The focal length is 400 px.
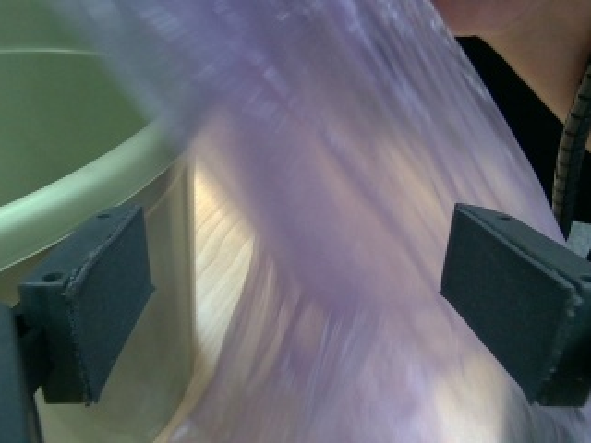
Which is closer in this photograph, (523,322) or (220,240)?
(523,322)

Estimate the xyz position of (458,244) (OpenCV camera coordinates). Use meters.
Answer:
(0.039, 0.006, 0.100)

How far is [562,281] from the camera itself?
73 millimetres

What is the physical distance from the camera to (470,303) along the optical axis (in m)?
0.096

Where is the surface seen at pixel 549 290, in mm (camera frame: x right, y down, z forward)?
(45, 12, 75)

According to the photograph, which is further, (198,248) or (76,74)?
(198,248)

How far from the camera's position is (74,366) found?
68mm

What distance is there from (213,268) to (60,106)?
16.2 centimetres

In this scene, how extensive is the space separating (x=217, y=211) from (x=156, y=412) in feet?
0.667

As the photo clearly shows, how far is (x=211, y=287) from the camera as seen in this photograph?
1.025 feet

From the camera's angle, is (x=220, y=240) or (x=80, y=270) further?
(x=220, y=240)

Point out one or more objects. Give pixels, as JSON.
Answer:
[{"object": "purple film", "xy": [353, 242]}]

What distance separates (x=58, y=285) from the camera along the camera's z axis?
63mm

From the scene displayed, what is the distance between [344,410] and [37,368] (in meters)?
0.217

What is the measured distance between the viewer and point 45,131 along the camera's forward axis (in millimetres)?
239

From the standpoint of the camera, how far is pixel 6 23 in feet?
0.688

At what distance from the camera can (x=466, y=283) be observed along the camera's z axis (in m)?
0.097
